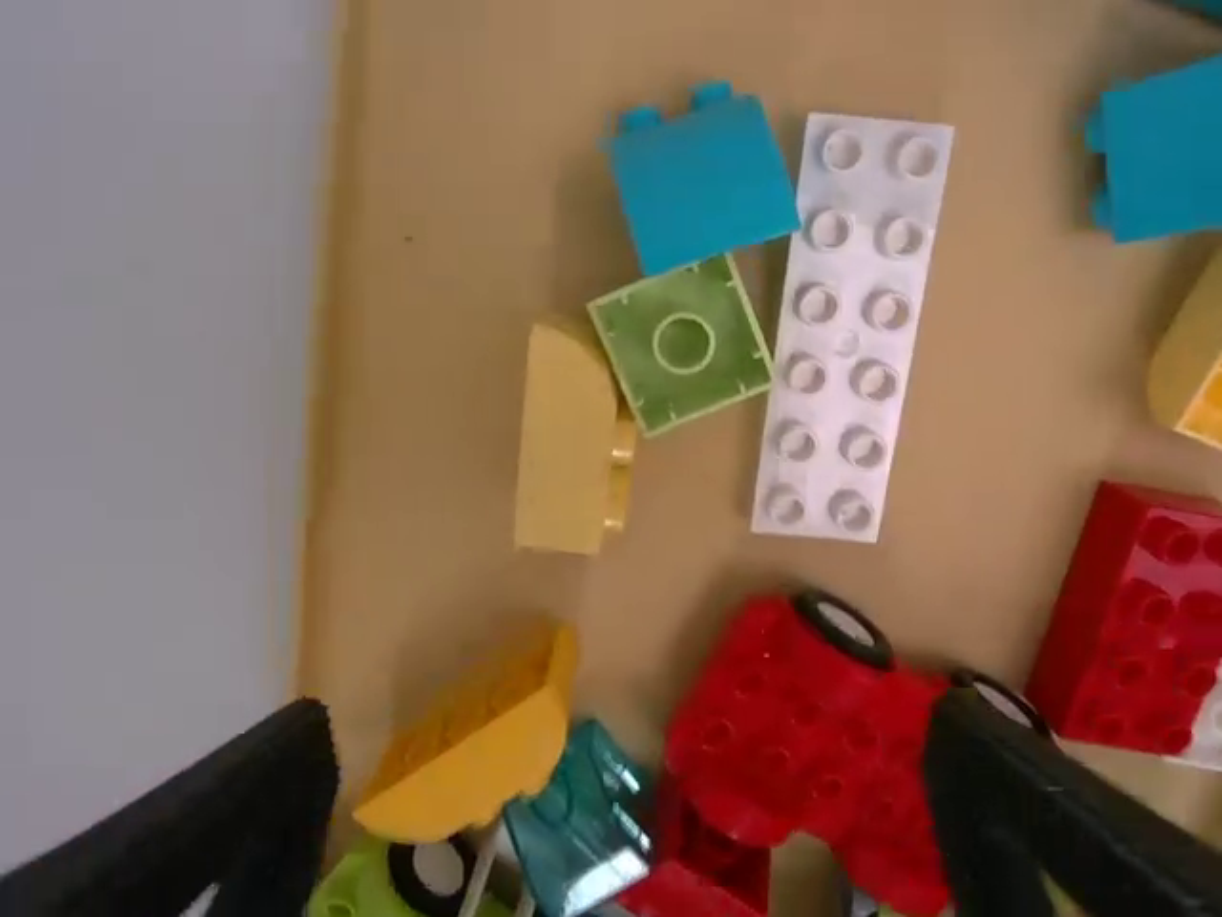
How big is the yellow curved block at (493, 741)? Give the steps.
Real size ≈ 6.7 cm
Endpoints: (383, 838), (573, 673)
Size in the image = √((573 − 383)² + (838 − 673)²) = 252 px
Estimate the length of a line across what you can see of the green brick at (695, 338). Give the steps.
Real size ≈ 3.2 cm
Endpoints: (616, 370), (753, 315)
Size in the image = √((753 − 616)² + (370 − 315)²) = 148 px
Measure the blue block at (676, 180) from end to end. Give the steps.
Real size ≈ 3.3 cm
Endpoints: (621, 198), (778, 149)
Size in the image = √((778 − 621)² + (198 − 149)²) = 164 px
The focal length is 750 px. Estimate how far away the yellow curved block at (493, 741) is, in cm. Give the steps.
Distance from the camera = focal length × real size ÷ size in the image = 750 × 6.7 ÷ 252 = 19.9 cm
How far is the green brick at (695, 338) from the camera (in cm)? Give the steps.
Distance from the camera = focal length × real size ÷ size in the image = 750 × 3.2 ÷ 148 = 16.2 cm
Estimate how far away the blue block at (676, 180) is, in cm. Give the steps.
Distance from the camera = focal length × real size ÷ size in the image = 750 × 3.3 ÷ 164 = 15.1 cm
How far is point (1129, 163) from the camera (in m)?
0.16
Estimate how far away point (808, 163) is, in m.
0.16
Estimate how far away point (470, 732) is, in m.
0.18
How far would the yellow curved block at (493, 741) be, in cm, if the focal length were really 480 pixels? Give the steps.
Distance from the camera = focal length × real size ÷ size in the image = 480 × 6.7 ÷ 252 = 12.8 cm
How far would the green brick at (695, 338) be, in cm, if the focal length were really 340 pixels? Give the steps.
Distance from the camera = focal length × real size ÷ size in the image = 340 × 3.2 ÷ 148 = 7.4 cm
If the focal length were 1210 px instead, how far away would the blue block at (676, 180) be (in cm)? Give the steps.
Distance from the camera = focal length × real size ÷ size in the image = 1210 × 3.3 ÷ 164 = 24.3 cm
